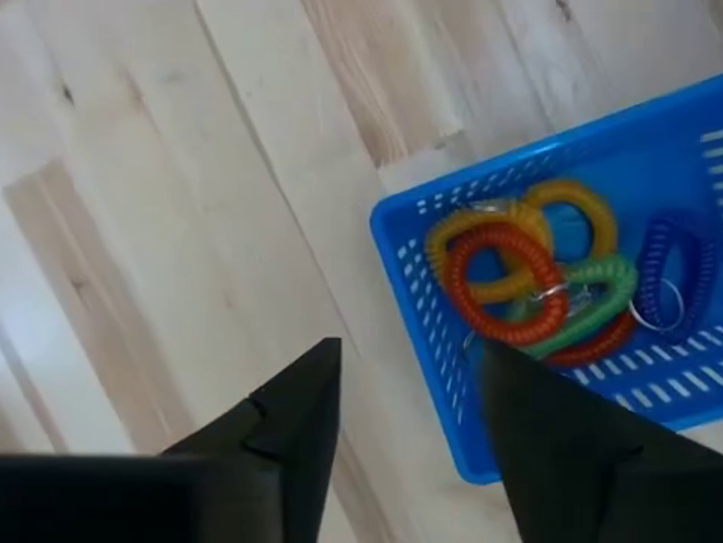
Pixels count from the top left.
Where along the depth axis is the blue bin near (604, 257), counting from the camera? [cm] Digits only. 19.5
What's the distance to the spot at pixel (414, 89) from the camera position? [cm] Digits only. 22.2
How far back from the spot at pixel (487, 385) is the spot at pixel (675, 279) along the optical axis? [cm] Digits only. 11.8
